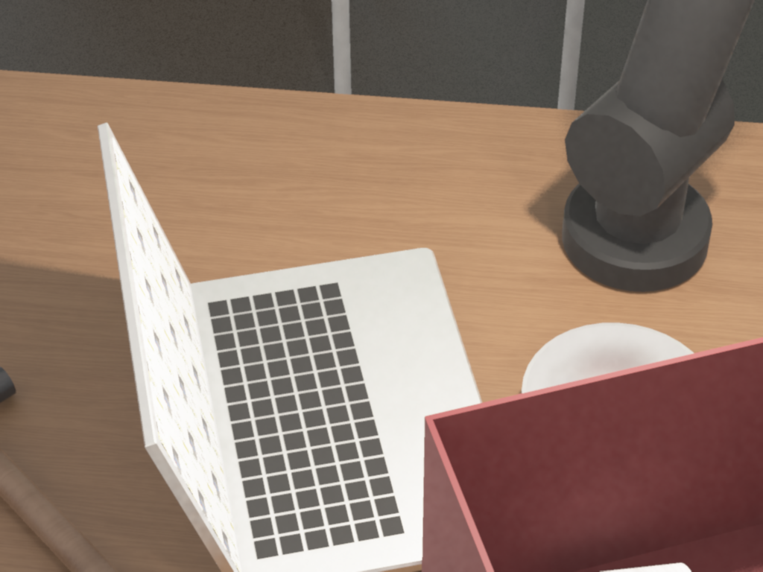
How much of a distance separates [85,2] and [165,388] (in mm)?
2105

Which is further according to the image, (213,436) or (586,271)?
(586,271)

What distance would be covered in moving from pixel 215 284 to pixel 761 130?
536 millimetres

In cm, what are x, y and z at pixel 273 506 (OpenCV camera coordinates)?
(-8.2, 16.6, 130.2)

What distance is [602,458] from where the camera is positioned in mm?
1178

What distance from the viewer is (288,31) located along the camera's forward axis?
3116mm

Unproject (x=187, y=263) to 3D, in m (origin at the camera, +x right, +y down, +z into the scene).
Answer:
(-0.168, -0.020, 1.497)

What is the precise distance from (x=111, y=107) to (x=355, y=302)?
35.3cm

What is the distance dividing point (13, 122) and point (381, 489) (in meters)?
0.560

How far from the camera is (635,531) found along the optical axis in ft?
4.122

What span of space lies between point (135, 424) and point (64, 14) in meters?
1.918

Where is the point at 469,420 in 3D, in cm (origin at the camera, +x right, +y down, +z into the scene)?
(5.6, 8.6, 110.4)

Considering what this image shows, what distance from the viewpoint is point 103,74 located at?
3035mm

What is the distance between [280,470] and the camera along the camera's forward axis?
4.350 feet

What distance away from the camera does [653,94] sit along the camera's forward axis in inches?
52.68

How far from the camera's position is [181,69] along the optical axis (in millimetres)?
3044

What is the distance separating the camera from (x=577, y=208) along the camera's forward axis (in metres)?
1.491

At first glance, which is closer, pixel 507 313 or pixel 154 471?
pixel 154 471

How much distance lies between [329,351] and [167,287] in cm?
15.1

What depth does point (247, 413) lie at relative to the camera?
4.477 feet
